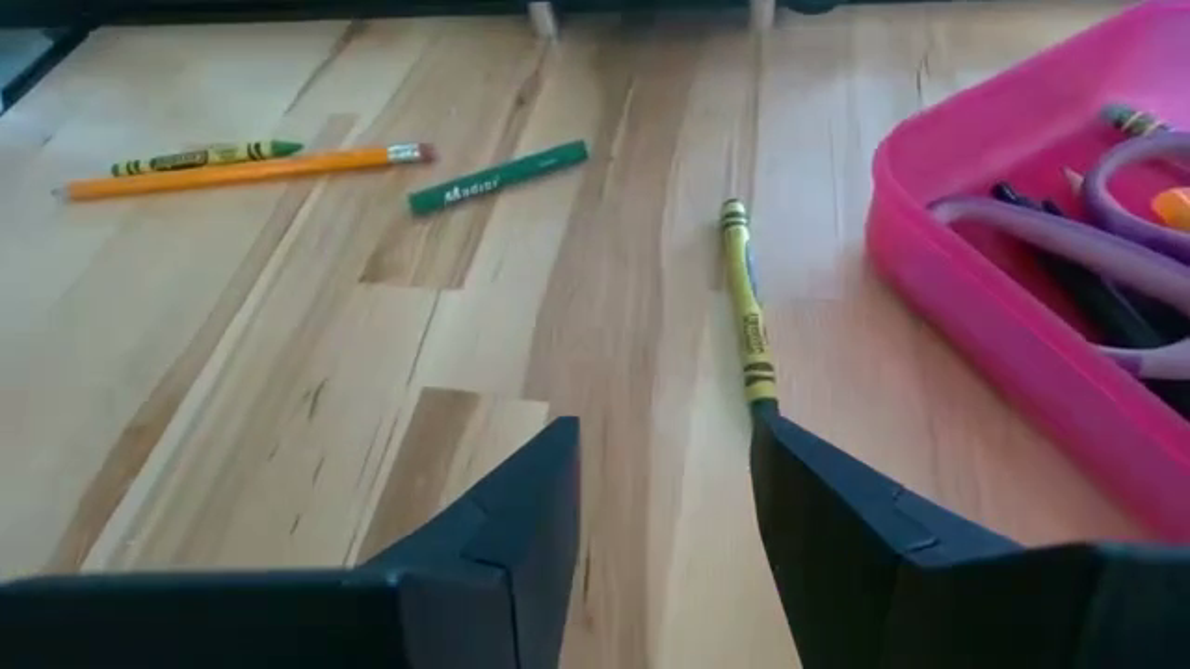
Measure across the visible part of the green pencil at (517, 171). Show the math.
Physical span ~ 7.6 cm
Endpoints: (410, 206), (589, 148)
Apparent span = sqrt((589 - 410)**2 + (206 - 148)**2) = 188 px
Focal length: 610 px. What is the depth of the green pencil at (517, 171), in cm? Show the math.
Distance = focal length * physical span / apparent span = 610 * 7.6 / 188 = 24.7 cm
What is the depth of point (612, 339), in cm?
19.9
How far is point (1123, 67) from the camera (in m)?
0.206
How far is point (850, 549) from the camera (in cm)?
6.7
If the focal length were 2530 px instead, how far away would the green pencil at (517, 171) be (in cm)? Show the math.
Distance = focal length * physical span / apparent span = 2530 * 7.6 / 188 = 102.3 cm
